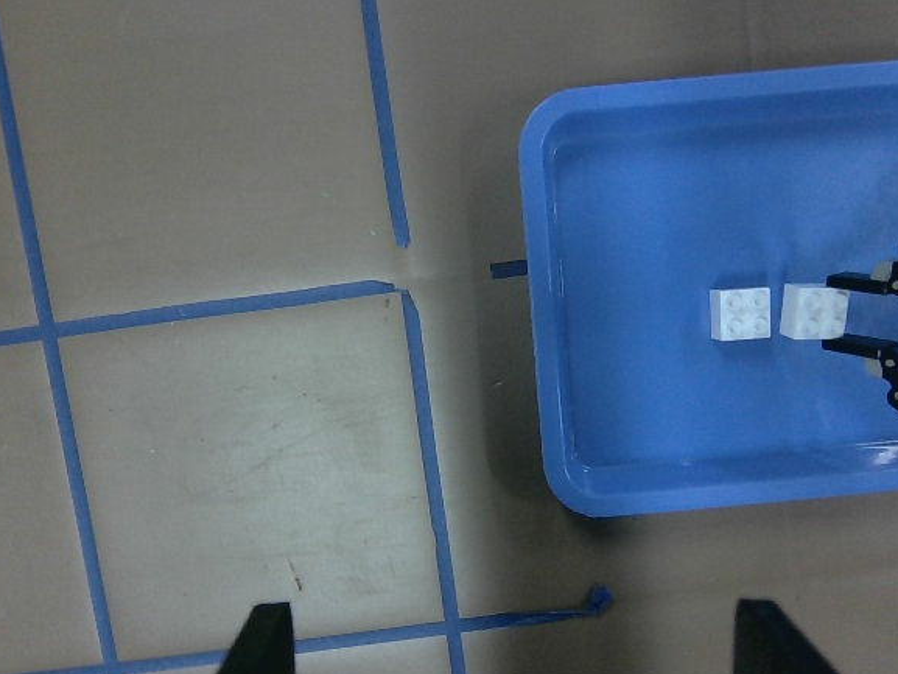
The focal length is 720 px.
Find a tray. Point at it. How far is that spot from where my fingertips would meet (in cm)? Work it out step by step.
Where the fingertips would meet: pixel (517, 609), depth ~ 16.0 cm
Tray: pixel (631, 285), depth ~ 47.6 cm
Ahead = object depth - fingertip depth = 47.6 - 16.0 = 31.6 cm
Right of the fingertips ~ 9.9 cm
Down from the fingertips ~ -10.0 cm
Straight-line distance = sqrt(ahead**2 + right**2 + down**2) = sqrt(31.6**2 + 9.9**2 + (-10.0)**2) = 34.6 cm
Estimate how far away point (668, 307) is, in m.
0.48
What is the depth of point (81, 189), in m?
0.47
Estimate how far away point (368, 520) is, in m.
0.49
